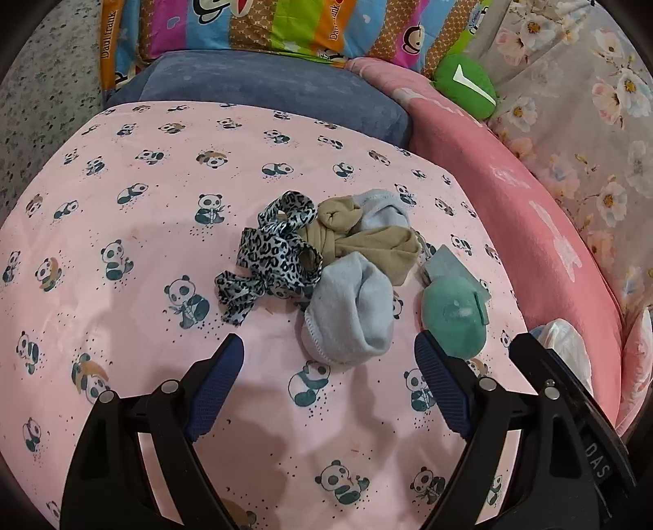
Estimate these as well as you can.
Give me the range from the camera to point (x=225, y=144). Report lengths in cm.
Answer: approx. 24.5 cm
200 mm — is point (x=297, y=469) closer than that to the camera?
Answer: yes
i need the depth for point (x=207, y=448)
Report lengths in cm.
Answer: approx. 10.1 cm
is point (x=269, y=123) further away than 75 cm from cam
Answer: no
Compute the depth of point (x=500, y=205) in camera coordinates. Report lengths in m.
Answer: approx. 0.436 m
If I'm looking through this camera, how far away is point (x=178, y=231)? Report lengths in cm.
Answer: approx. 16.8 cm
